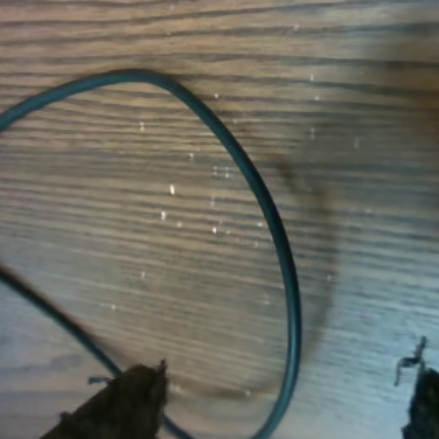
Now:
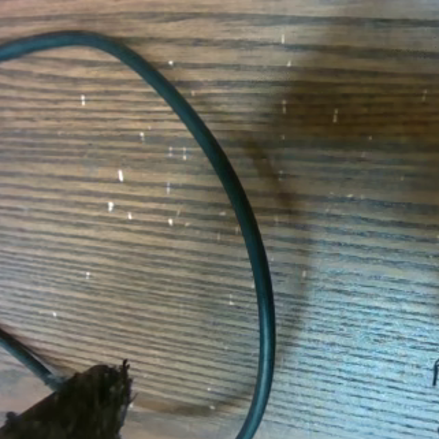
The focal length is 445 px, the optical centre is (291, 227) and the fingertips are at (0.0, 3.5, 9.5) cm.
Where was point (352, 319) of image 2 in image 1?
[371, 319]
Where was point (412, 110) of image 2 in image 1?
[423, 139]
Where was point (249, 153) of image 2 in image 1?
[282, 173]
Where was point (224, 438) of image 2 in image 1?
[257, 421]
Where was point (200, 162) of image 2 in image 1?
[240, 179]
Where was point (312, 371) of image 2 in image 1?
[336, 363]
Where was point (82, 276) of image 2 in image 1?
[138, 276]
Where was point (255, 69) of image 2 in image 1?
[287, 102]
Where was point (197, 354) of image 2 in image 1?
[235, 346]
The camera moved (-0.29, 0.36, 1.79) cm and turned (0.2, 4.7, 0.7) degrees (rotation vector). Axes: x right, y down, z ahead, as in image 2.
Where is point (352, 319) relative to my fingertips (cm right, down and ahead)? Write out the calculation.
In image 1: (371, 319)
Lens distortion: small
With the camera's turn undone = (371, 319) rotated by (-0.2, -4.7, -0.7) degrees = (335, 319)
Parallax in x = 335 - 352 = -17 px
Pixels from centre = 335 - 291 = 44 px
Depth = (focal length * move right - pixels from centre * move ahead) / parallax = (445 * (-0.29) - 44 * 1.79) / (-17) = (-129.05 - 78.76) / (-17) = -207.81 / (-17) = 12.2 cm
Right of the camera = (x - centre x) * depth / focal length = (352 - 291) * 12.2 / 445 = 1.7 cm
Down from the camera = (y - centre y) * depth / focal length = (319 - 227) * 12.2 / 445 = 2.5 cm
From the fingertips = (right, down, depth) - fingertips = (1.7, 2.5, 12.2) - (0.0, 3.5, 9.5) = (1.7, -1.0, 2.7) cm
Would closing now pinch that exact spot? no
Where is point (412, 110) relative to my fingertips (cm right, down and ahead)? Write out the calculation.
In image 1: (423, 139)
Lens distortion: small
With the camera's turn undone = (423, 139) rotated by (-0.2, -4.7, -0.7) degrees = (383, 141)
Parallax in y = 141 - 110 = 31 px
Pixels from centre = 141 - 227 = -86 px
Depth = (focal length * move down - pixels from centre * move ahead) / parallax = (445 * 0.36 - (-86) * 1.79) / 31 = (160.2 - (-153.94)) / 31 = 314.14 / 31 = 10.1 cm
Right of the camera = (x - centre x) * depth / focal length = (412 - 291) * 10.1 / 445 = 2.7 cm
Down from the camera = (y - centre y) * depth / focal length = (110 - 227) * 10.1 / 445 = -2.7 cm
From the fingertips = (right, down, depth) - fingertips = (2.7, -2.7, 10.1) - (0.0, 3.5, 9.5) = (2.7, -6.2, 0.6) cm
Would closing now pinch that exact spot? no
